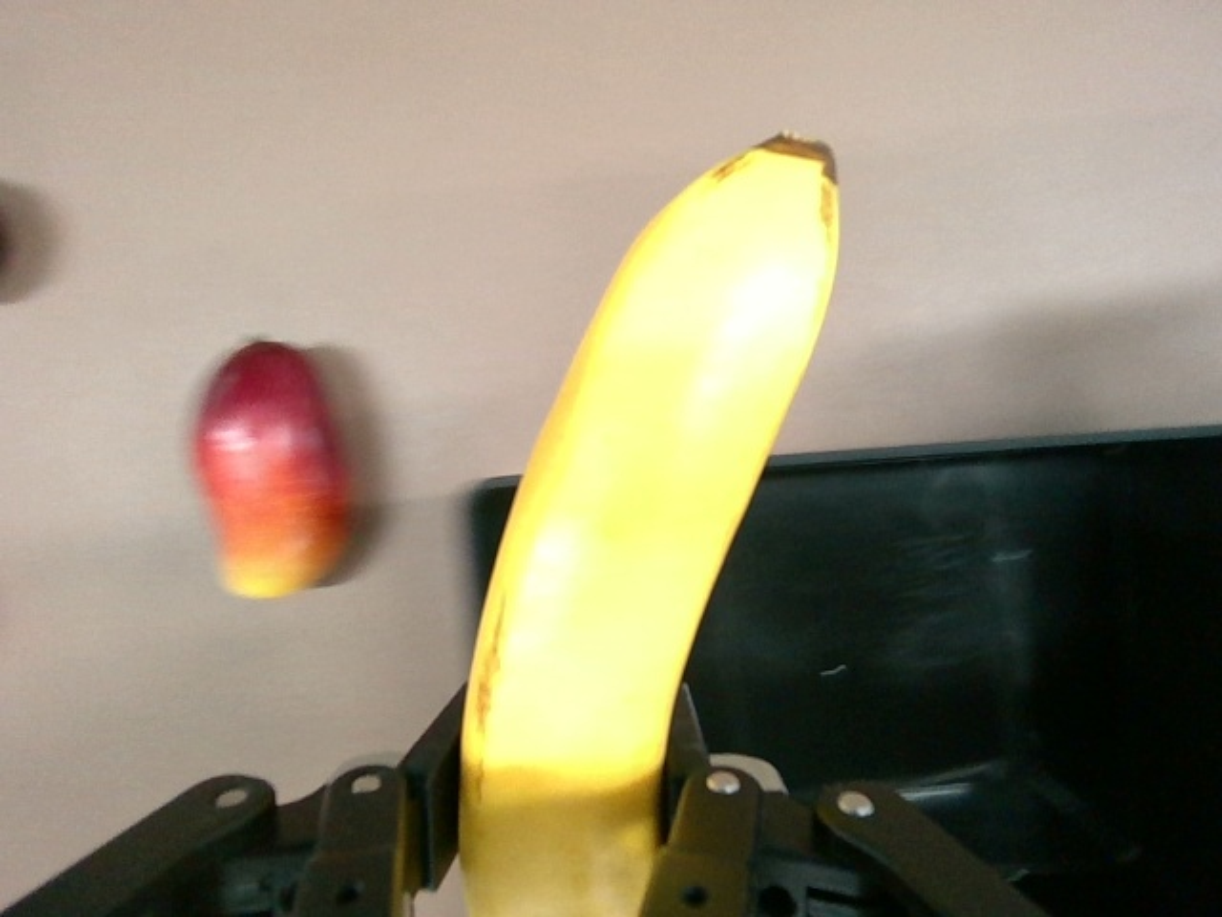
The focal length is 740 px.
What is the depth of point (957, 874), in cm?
9.4
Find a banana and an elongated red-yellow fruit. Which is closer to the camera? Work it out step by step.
Banana: pixel (690, 363), depth ≈ 11.0 cm
Elongated red-yellow fruit: pixel (270, 453), depth ≈ 32.2 cm
Depths: 11.0 < 32.2
Closer to the camera: banana
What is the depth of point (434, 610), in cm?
38.4
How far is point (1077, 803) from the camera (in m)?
0.378
